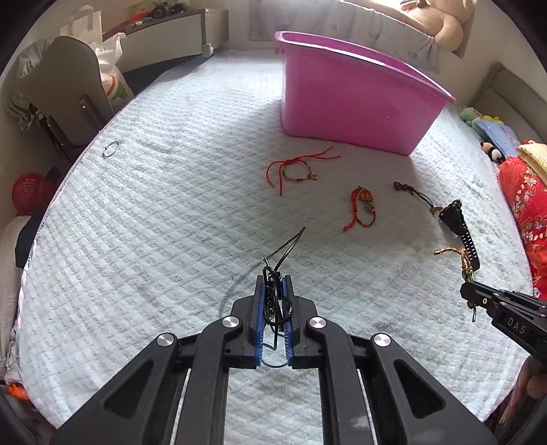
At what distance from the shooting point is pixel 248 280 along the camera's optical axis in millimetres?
226

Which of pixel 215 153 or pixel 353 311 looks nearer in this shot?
pixel 353 311

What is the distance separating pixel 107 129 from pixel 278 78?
1.782ft

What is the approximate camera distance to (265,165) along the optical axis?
0.32 meters

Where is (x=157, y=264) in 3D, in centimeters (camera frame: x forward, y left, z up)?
(22.6, 14.1, -4.3)

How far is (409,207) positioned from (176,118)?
1.679ft

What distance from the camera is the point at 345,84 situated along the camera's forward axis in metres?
0.26

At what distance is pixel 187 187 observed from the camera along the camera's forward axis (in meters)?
0.29

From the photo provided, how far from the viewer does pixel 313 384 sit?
0.554ft

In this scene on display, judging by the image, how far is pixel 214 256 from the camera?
0.781ft

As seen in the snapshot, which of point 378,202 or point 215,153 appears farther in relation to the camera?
point 215,153

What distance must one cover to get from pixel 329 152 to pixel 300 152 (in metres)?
0.06

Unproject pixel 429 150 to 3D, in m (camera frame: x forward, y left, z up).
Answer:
(0.425, -0.424, 0.213)

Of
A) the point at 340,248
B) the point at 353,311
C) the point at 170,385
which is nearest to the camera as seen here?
the point at 170,385

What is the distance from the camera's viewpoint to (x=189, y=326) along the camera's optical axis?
192 millimetres

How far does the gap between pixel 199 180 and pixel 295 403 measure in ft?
1.05

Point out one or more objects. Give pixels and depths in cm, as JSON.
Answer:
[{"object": "blanket", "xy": [171, 223], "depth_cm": 25.8}]

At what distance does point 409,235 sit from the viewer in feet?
0.90
